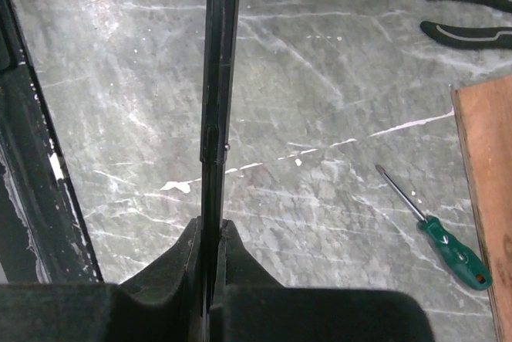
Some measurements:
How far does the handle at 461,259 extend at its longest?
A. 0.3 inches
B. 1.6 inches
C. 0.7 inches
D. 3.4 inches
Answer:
D. 3.4 inches
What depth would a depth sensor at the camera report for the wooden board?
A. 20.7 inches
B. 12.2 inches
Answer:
B. 12.2 inches
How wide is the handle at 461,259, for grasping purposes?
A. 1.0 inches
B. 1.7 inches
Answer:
A. 1.0 inches
